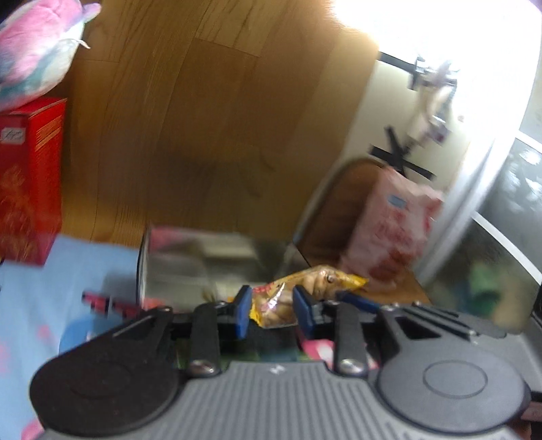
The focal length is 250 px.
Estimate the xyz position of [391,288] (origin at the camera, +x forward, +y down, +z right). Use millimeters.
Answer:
(501, 121, 248)

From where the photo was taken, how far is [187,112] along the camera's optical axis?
0.959ft

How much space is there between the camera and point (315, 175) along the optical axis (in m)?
0.409

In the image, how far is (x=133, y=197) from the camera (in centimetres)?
33.9

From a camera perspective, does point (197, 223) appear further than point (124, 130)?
Yes

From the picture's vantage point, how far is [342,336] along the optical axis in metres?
0.074

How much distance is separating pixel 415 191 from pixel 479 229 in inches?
13.24

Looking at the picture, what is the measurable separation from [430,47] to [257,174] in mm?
431

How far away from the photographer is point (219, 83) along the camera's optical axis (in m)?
0.279

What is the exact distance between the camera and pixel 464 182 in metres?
0.542

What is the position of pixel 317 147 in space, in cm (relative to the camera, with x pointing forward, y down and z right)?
(37.3, -13.2, 6.3)

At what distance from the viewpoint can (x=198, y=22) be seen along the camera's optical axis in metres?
0.221

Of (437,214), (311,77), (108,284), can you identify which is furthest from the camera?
(437,214)

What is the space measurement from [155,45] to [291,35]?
0.177 meters

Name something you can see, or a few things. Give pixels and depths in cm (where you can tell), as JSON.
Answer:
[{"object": "yellow snack packet", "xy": [308, 285]}, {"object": "blue cloth", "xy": [85, 271], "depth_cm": 25.9}]

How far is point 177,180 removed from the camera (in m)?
0.348

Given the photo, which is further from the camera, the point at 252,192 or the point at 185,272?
the point at 252,192

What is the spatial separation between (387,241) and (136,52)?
49.1cm
